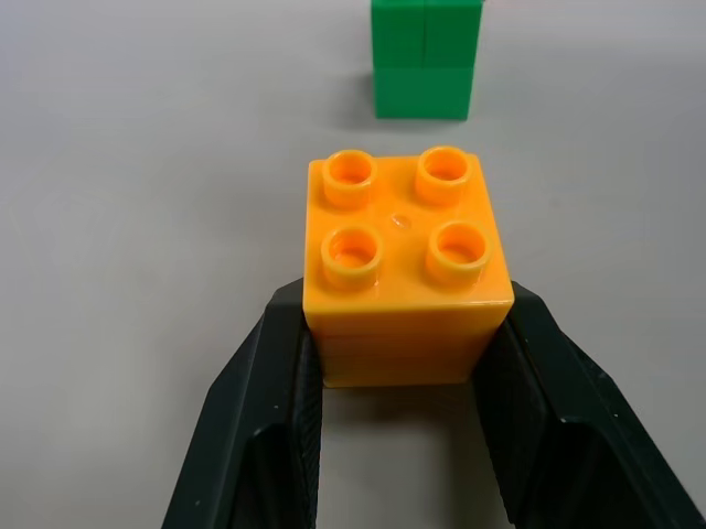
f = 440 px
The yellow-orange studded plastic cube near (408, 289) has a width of 3 cm.
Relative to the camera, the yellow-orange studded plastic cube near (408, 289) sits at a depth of 7 cm.
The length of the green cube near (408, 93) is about 3 cm.
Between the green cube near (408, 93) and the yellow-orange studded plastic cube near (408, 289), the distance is 9 cm.
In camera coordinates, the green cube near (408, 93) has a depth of 13 cm.
